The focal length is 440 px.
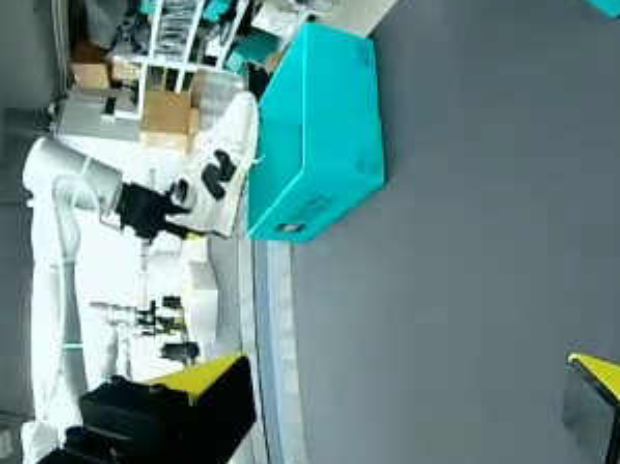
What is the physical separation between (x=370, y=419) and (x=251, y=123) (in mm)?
565

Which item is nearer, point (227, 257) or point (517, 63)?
point (517, 63)

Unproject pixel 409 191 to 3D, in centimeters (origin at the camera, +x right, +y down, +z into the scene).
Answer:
(14.3, -5.8, 61.4)

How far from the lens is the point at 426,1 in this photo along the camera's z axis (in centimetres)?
60.4

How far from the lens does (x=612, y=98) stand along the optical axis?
305mm

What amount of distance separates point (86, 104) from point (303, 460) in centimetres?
516.0

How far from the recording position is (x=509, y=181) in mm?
432

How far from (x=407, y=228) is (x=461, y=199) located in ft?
0.398

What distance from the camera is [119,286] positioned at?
4.470 metres

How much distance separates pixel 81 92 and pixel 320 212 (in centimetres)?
525.5

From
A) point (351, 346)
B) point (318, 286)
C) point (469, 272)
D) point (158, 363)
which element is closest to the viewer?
point (469, 272)

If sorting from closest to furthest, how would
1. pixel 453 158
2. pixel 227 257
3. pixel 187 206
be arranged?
pixel 453 158 < pixel 187 206 < pixel 227 257

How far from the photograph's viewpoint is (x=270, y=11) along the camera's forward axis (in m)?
3.276

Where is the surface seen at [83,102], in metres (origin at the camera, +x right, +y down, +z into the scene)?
(-2.918, -1.512, 4.782)

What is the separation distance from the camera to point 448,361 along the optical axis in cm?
50.9

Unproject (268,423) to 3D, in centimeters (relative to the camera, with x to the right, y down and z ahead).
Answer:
(-16.3, 63.4, 135.6)

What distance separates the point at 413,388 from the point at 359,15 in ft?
8.823

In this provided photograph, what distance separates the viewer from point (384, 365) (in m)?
0.652

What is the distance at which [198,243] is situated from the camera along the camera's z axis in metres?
2.644

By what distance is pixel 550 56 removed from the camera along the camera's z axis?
375 mm

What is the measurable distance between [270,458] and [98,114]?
4795 mm

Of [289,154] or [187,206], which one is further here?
[289,154]
